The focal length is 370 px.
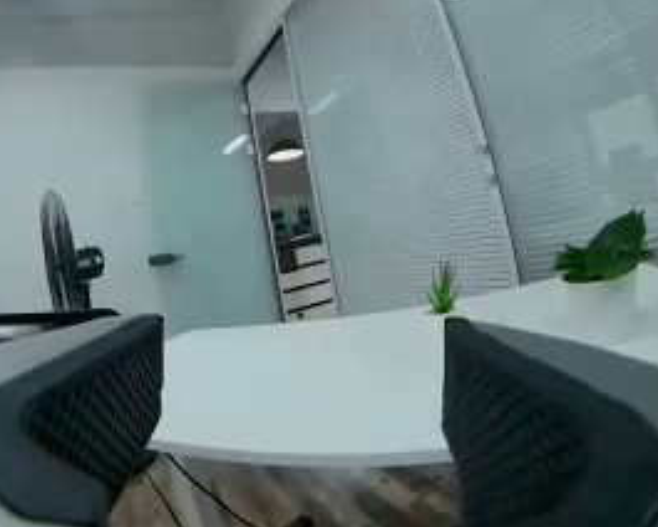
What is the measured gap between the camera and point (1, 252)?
193.5 cm

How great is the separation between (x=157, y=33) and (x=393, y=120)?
2187 millimetres

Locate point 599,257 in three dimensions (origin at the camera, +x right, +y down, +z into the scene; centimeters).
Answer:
(34.5, 1.2, 44.7)

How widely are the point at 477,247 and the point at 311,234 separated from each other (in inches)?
71.97

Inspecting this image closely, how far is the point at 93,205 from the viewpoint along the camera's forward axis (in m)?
2.19

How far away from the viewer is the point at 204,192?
2.54m

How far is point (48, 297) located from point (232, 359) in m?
1.99

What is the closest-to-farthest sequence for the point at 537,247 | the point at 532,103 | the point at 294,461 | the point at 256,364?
1. the point at 294,461
2. the point at 256,364
3. the point at 532,103
4. the point at 537,247

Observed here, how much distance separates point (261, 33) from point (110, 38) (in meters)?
1.23

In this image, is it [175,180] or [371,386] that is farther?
[175,180]

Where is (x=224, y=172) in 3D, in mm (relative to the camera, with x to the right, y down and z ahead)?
(-754, -630, 2603)

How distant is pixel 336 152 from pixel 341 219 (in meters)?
0.33

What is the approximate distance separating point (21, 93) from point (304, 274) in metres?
2.46

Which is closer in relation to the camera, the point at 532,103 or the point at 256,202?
the point at 532,103

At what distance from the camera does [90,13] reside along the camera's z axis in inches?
81.77

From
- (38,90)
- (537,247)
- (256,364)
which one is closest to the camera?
(256,364)

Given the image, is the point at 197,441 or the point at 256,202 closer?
the point at 197,441

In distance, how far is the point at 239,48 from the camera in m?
2.45

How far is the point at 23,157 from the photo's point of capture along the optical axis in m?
1.96

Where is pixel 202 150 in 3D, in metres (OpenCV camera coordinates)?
(-0.911, -0.776, 2.515)

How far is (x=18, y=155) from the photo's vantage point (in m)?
1.95

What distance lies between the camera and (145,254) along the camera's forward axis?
2.36 m

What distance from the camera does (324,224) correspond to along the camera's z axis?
198.9 centimetres
